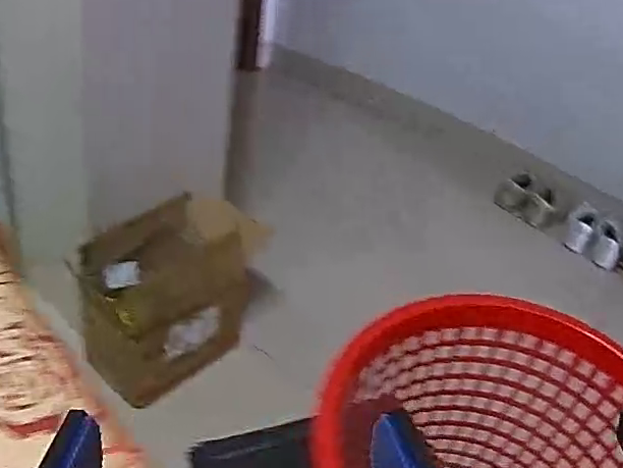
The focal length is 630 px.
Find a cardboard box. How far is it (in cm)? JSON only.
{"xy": [183, 259], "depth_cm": 102.8}
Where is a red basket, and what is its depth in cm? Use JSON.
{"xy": [517, 393], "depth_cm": 33.9}
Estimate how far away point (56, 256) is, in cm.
114.3
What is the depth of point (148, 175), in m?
1.05
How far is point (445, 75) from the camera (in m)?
1.93
